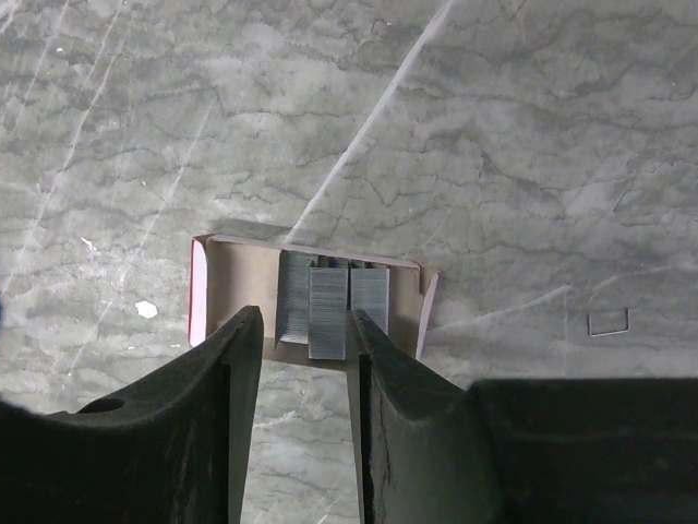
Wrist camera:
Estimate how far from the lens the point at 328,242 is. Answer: 15.6 centimeters
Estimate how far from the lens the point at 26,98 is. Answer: 14.3 centimeters
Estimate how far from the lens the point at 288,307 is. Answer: 15.9 centimeters
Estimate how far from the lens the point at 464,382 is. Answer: 17.1 centimeters
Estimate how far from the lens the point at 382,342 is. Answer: 10.9 centimeters
